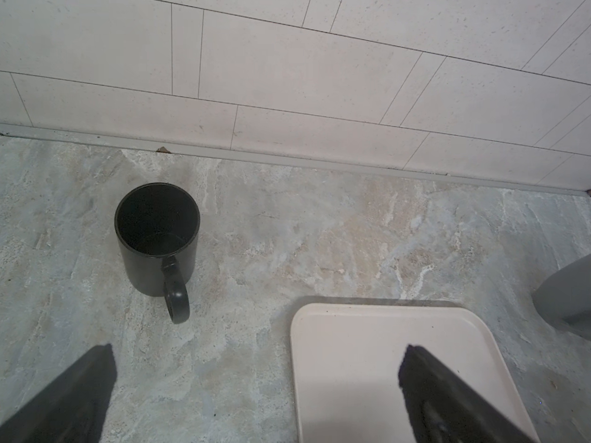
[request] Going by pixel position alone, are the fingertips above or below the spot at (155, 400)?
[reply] above
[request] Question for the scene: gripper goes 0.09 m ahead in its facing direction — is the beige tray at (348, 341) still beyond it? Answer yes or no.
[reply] yes
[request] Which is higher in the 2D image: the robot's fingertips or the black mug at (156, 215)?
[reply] the black mug at (156, 215)
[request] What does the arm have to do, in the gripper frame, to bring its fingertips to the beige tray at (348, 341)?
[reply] right: 0.111 m, down: 0.233 m, forward: 0.187 m
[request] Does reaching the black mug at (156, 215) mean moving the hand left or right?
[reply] left
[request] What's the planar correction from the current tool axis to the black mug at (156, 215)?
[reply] left: 0.112 m, down: 0.105 m
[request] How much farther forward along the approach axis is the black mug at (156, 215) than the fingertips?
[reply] 0.244 m
